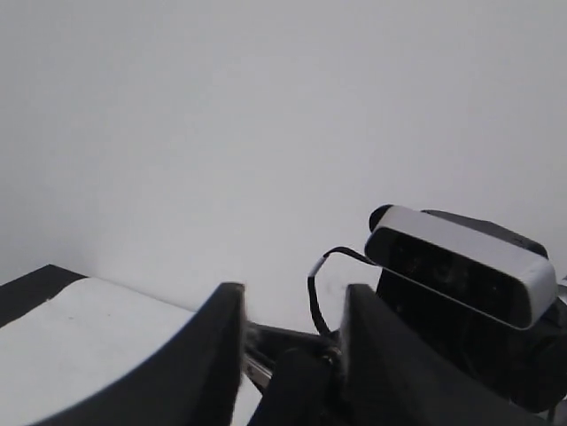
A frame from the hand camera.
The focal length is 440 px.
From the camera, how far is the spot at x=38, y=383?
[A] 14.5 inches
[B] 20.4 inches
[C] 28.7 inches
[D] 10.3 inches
[B]
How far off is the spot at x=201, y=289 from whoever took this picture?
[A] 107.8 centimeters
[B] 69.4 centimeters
[B]
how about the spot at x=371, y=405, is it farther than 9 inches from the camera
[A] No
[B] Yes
[A]
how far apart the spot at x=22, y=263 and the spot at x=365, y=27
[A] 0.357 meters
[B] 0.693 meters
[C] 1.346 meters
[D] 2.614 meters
[B]
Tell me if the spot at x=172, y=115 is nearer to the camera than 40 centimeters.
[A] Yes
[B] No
[B]
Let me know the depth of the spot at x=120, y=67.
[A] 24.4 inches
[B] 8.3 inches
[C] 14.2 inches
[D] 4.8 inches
[A]
